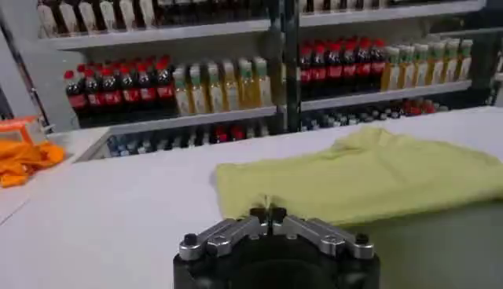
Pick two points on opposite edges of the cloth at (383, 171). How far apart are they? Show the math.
Real size ≈ 49.8 cm
Edge pixels: (219, 200), (486, 153)
Size in the image = √((486 - 219)² + (200 - 153)²) = 271 px
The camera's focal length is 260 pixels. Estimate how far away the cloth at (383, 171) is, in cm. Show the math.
Distance from the camera = focal length × real size / size in the image = 260 × 49.8 / 271 = 47.8 cm
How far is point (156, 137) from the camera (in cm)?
130.2
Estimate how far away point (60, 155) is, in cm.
64.3
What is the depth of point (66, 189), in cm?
50.8
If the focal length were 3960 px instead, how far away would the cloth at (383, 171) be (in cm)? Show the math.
Distance from the camera = focal length × real size / size in the image = 3960 × 49.8 / 271 = 727.7 cm
